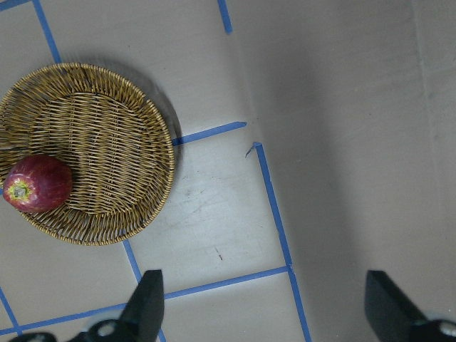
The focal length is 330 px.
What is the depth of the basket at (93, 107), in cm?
45.8
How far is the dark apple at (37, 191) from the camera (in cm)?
42.7
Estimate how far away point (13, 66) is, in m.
0.453
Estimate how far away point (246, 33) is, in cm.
43.8
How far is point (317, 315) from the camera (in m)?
0.526
